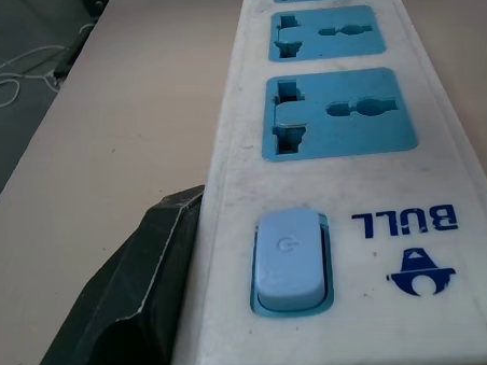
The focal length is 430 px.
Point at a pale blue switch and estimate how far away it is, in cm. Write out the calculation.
Location: (288, 264)
Endpoints: (285, 209), (291, 310)
Apparent size = √((291 - 285)² + (310 - 209)²) = 101 px
Actual size ≈ 1.6 cm
Distance = focal length · actual size / apparent size = 430 · 1.6 / 101 = 6.8 cm
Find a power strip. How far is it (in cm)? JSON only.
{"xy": [348, 191], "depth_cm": 7.6}
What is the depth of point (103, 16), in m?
0.24
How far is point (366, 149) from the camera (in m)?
0.08
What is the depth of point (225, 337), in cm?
6.1
